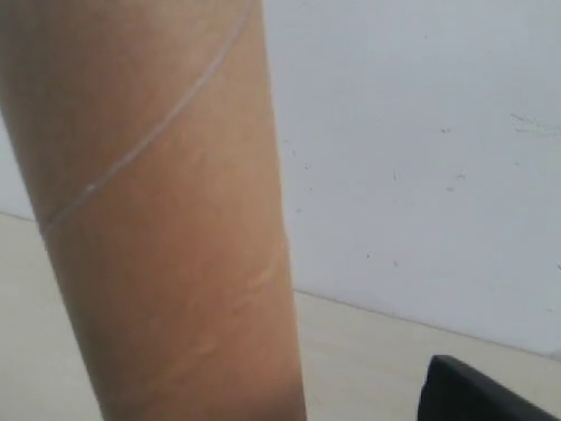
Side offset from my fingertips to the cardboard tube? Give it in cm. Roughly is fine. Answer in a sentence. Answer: The left/right gap between the gripper fingers and the cardboard tube measures 1 cm left.
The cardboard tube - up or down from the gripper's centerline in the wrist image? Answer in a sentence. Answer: From the wrist cam's viewpoint, getting the tool on the cardboard tube means going up.
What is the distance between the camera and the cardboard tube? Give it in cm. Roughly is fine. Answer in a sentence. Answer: The estimated depth of the cardboard tube from the camera is 8 cm.
